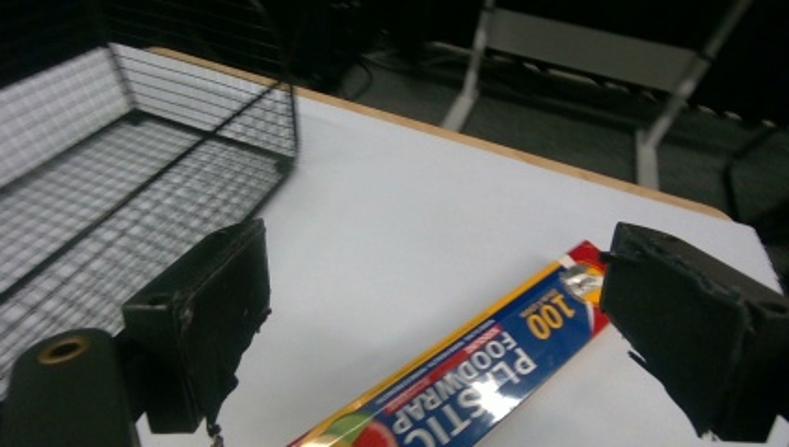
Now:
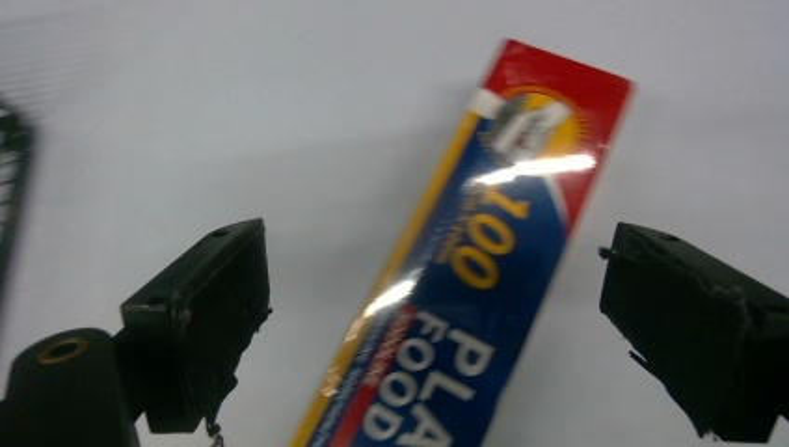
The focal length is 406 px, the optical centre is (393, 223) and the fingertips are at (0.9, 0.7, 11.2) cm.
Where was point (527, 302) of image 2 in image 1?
[561, 354]
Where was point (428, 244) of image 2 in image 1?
[517, 307]
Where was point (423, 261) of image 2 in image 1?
[512, 313]
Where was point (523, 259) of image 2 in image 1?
[565, 335]
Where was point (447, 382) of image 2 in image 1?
[507, 370]
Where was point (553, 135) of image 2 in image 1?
[596, 289]
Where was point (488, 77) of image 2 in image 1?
[571, 251]
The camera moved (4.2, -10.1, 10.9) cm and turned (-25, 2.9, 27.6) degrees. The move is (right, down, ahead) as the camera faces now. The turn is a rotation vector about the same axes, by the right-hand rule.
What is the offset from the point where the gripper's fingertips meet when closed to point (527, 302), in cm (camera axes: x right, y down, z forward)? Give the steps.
Same point in image 1: (561, 354)
Lens distortion: small
Without the rotation = (561, 354) rotated by (25, -2.9, -27.6) degrees = (536, 93)
Shift in y = 93 - 302 = -209 px
Pixels from centre = 93 - 223 = -130 px
Depth = (focal length * move down - pixels from centre * move ahead) / shift = (406 * (-10.1) - (-130) * 10.9) / (-209) = (-4100.6 - (-1417)) / (-209) = -2683.6 / (-209) = 12.8 cm
Right of the camera = (x - centre x) * depth / focal length = (527 - 393) * 12.8 / 406 = 4.2 cm
Down from the camera = (y - centre y) * depth / focal length = (302 - 223) * 12.8 / 406 = 2.5 cm
From the fingertips = (right, down, depth) - fingertips = (4.2, 2.5, 12.8) - (0.9, 0.7, 11.2) = (3.3, 1.8, 1.6) cm
Between the fingers? no
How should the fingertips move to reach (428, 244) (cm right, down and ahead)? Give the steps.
Same point in image 1: (517, 307)
Lens distortion: small
Without the rotation = (517, 307) rotated by (25, -2.9, -27.6) degrees = (481, 69)
Shift in y = 69 - 244 = -175 px
Pixels from centre = 69 - 223 = -154 px
Depth = (focal length * move down - pixels from centre * move ahead) / shift = (406 * (-10.1) - (-154) * 10.9) / (-175) = (-4100.6 - (-1678.6)) / (-175) = -2422 / (-175) = 13.8 cm
Right of the camera = (x - centre x) * depth / focal length = (428 - 393) * 13.8 / 406 = 1.2 cm
Down from the camera = (y - centre y) * depth / focal length = (244 - 223) * 13.8 / 406 = 0.7 cm
From the fingertips = (right, down, depth) - fingertips = (1.2, 0.7, 13.8) - (0.9, 0.7, 11.2) = (0.3, 0.0, 2.6) cm
Between the fingers? no
